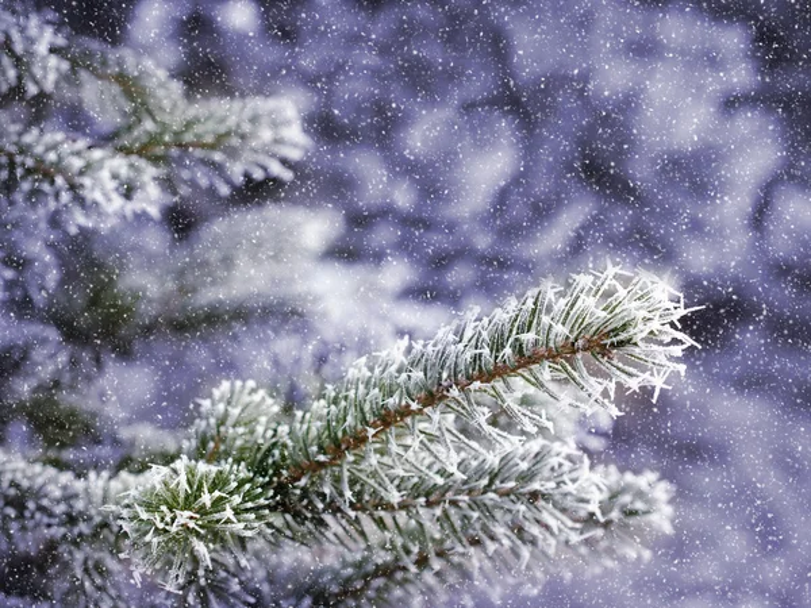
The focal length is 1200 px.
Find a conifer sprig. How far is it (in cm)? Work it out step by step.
Position in the image: (433, 445)
Edges: (129, 530), (680, 368)
Apparent span = √((680 - 129)² + (530 - 368)²) = 574 px
True span ≈ 16.5 cm
Distance from the camera = focal length · true span / apparent span = 1200 · 16.5 / 574 = 34.5 cm
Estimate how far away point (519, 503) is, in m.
0.343
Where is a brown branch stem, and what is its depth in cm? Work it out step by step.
Position in the image: (435, 400)
Edges: (281, 481), (603, 335)
Apparent span = √((603 - 281)² + (481 - 335)²) = 354 px
True span ≈ 9.7 cm
Distance from the camera = focal length · true span / apparent span = 1200 · 9.7 / 354 = 32.9 cm
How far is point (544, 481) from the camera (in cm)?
34.5
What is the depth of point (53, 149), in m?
0.443
